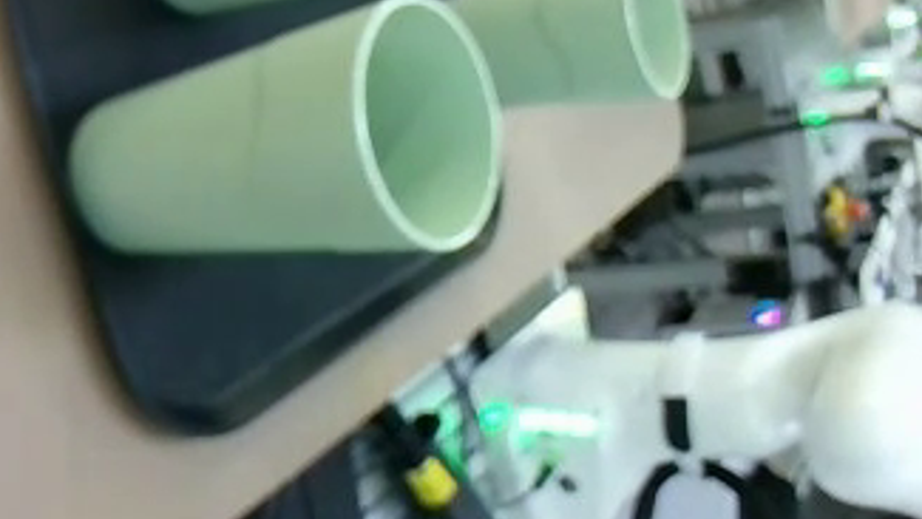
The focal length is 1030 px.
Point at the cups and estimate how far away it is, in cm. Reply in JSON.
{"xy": [299, 134], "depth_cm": 32.1}
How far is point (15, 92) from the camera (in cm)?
39.3
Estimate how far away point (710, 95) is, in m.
2.425
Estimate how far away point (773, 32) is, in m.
2.126
